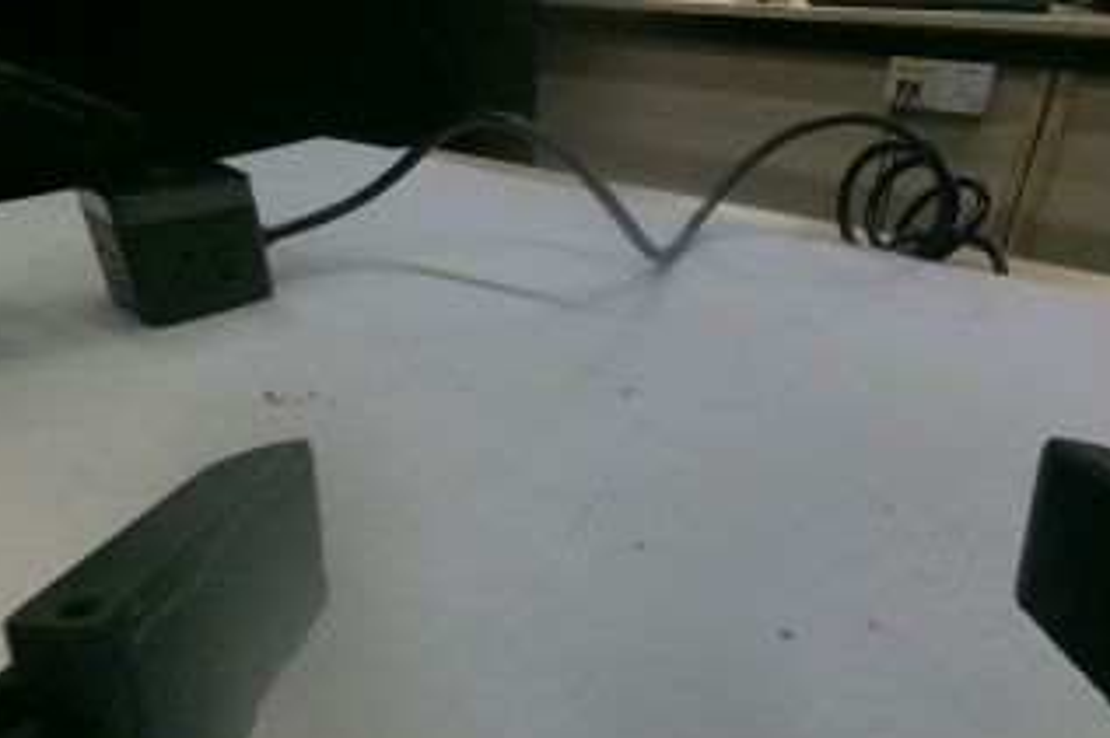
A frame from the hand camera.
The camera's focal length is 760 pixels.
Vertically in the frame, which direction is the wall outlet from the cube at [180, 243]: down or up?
Up.
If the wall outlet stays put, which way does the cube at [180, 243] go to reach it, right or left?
Right.
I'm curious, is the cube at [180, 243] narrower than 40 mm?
No.
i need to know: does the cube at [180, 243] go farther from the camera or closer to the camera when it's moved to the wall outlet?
Farther.
